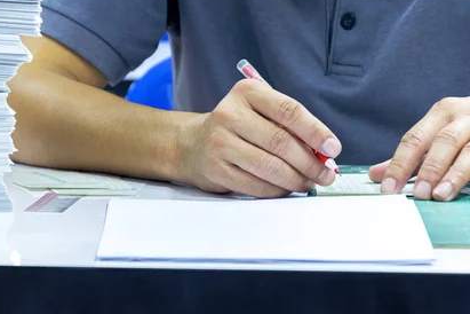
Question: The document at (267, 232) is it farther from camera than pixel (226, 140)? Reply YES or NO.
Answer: NO

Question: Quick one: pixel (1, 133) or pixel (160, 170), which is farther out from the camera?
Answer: pixel (160, 170)

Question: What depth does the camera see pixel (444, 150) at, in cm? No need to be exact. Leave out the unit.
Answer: 107

